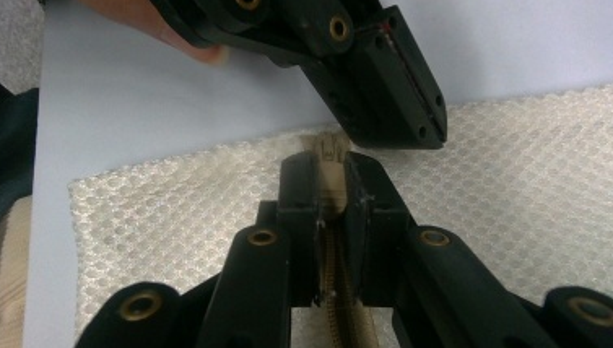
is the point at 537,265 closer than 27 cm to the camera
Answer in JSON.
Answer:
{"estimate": true}
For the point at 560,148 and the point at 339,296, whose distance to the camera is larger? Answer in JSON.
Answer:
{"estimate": "point at 560,148"}
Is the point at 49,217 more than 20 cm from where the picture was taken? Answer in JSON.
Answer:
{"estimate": false}
